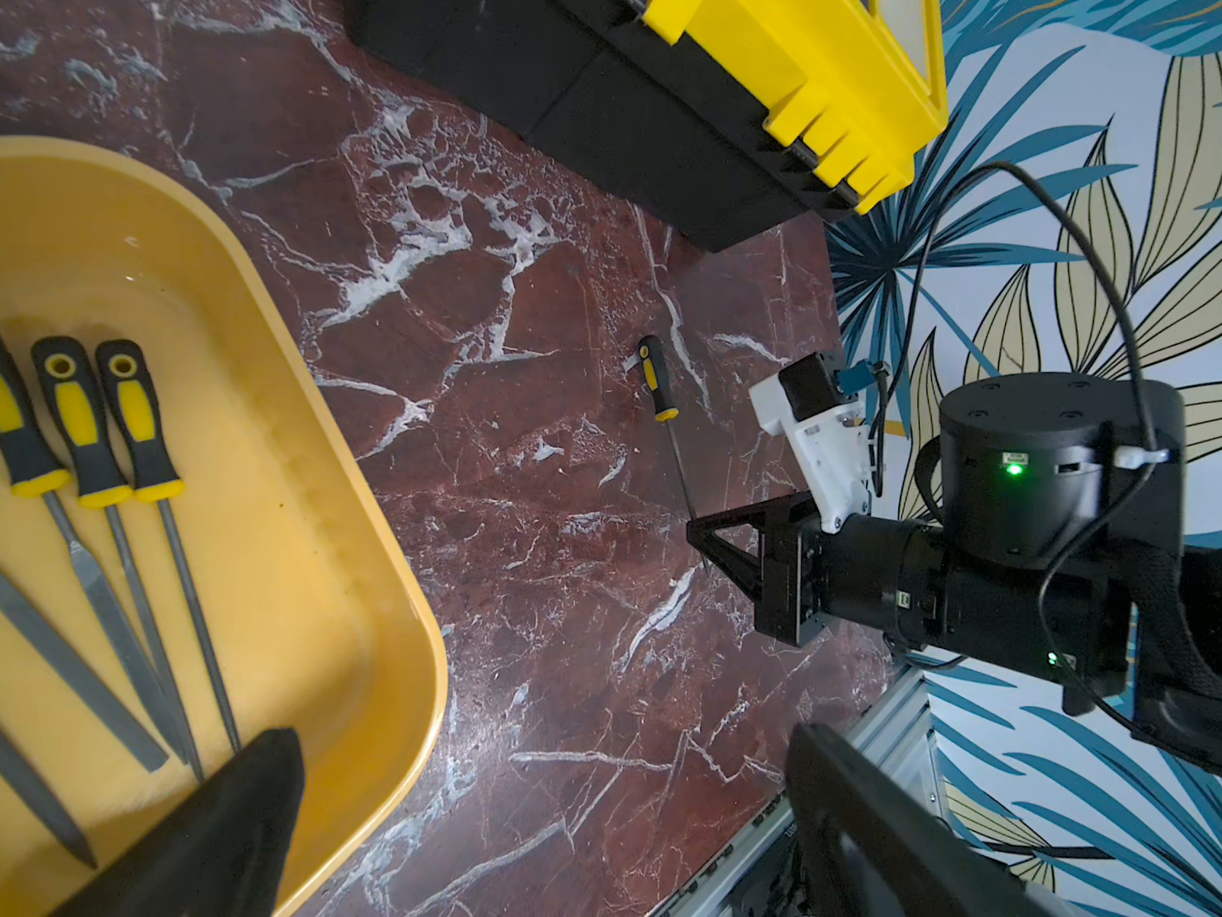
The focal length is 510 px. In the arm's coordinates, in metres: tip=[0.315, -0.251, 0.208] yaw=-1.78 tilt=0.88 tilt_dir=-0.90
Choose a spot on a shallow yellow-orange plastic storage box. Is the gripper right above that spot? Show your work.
Shallow yellow-orange plastic storage box: pixel (33, 234)
Where the gripper would land: (301, 625)
Gap right in the picture: about -0.105 m
Gap up in the picture: about 0.138 m
Picture right, in the arm's axes = (cos(yaw), sin(yaw)) = (cos(-1.78), sin(-1.78)) = (-0.208, -0.978)
Picture up, in the arm's axes = (-sin(yaw), cos(yaw)) = (0.978, -0.208)
Move = gap right * picture right + gap up * picture up = -0.105 * (-0.208, -0.978) + 0.138 * (0.978, -0.208) = (0.157, 0.074) m
Goal = tip + move = (0.315, -0.251) + (0.157, 0.074) = (0.472, -0.177) m
Distance to move = sqrt(0.157^2 + 0.074^2) = 0.174 m
Lined up (within 0.02 m)? 0.174 >= 0.02, so no
